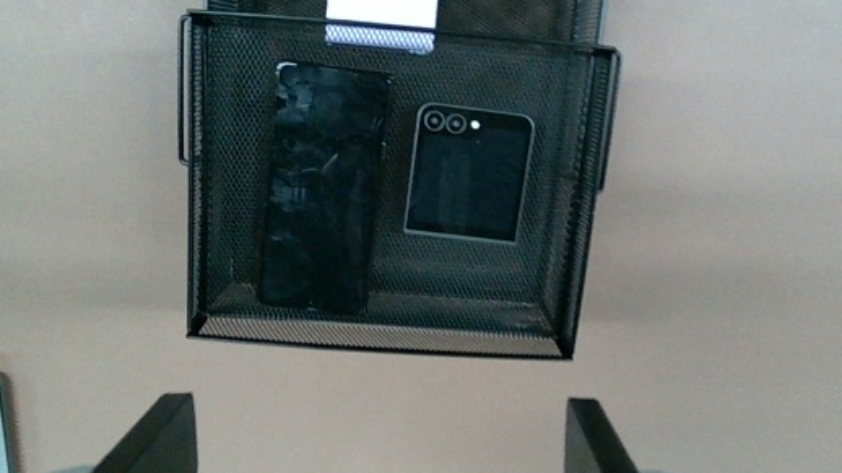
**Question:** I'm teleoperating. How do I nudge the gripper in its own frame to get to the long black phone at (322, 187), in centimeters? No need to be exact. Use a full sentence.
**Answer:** Reaching the long black phone at (322, 187) means the fingers travel 5 centimetres to the left, 3 centimetres up and 23 centimetres forward.

